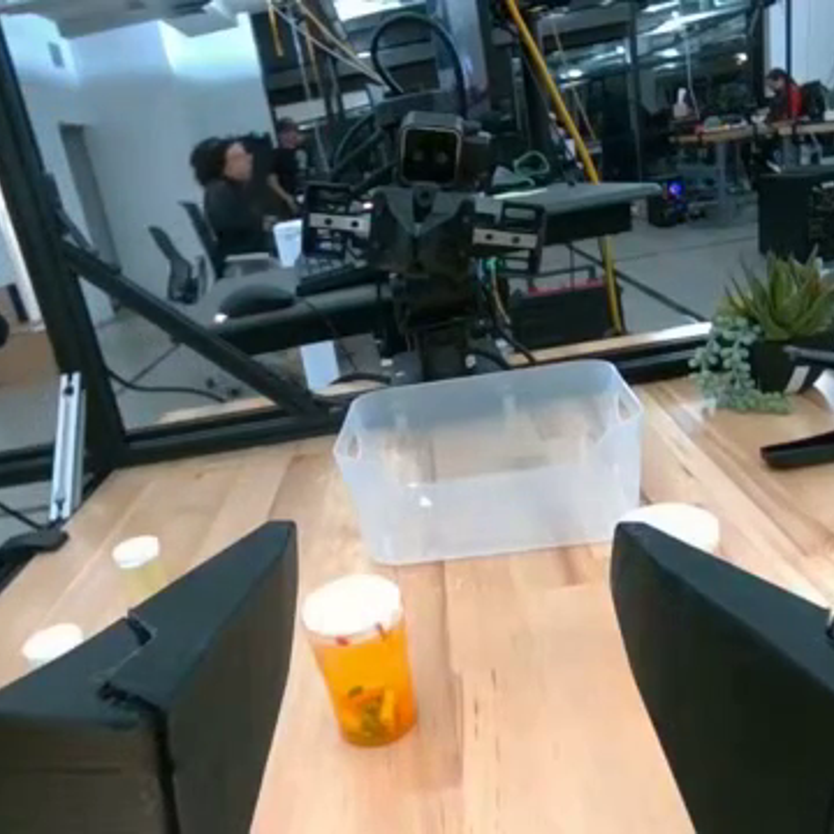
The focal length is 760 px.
The in-plane displacement between the gripper axis and the white cap at column 355, row 605 amounts to 0.03 m to the left and 0.14 m down.
Looking down the gripper's axis, the fingertips are behind the white cap at column 355, row 605 by 0.19 m.
